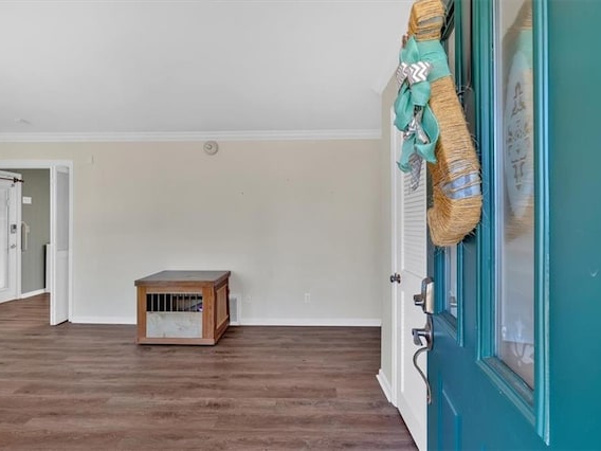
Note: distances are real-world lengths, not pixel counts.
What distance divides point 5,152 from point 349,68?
4329mm

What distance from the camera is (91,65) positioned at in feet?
7.93

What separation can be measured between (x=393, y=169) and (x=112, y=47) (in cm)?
198

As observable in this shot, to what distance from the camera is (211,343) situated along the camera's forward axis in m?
3.47

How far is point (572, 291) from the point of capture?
1.40 ft

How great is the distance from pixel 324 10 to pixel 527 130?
5.24ft

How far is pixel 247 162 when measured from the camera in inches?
165

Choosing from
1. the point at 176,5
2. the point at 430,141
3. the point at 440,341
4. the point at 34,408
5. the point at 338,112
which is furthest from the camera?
the point at 338,112

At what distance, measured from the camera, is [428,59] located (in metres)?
0.70

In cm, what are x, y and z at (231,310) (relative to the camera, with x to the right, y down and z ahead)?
(-83, 102, 416)

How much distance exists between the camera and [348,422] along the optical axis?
7.13ft

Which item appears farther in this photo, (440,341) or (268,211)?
(268,211)

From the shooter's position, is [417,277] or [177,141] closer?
[417,277]

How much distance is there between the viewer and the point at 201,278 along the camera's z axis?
11.7 feet

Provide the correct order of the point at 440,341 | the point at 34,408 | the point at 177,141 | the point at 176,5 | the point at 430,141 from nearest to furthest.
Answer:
the point at 430,141 < the point at 440,341 < the point at 176,5 < the point at 34,408 < the point at 177,141

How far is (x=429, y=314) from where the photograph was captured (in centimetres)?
100

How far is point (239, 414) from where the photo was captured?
7.39ft

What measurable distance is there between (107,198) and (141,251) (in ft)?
2.54

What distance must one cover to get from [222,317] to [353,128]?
2603mm

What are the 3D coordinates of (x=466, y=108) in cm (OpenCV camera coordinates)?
(35, -25, 75)

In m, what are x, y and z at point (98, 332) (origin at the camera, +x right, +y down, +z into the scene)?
(-2.26, 1.20, 3.85)

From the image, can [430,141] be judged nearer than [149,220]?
Yes

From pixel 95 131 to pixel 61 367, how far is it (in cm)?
262
